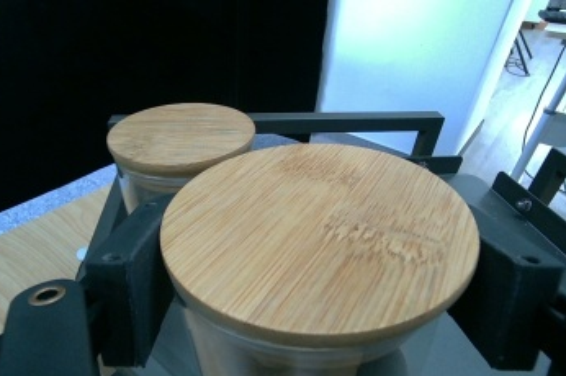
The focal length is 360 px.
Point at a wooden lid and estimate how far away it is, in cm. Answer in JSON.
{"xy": [321, 239], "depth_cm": 7.0}
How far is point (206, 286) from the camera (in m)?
0.061
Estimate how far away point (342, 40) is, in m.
1.550
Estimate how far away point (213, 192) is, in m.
0.084
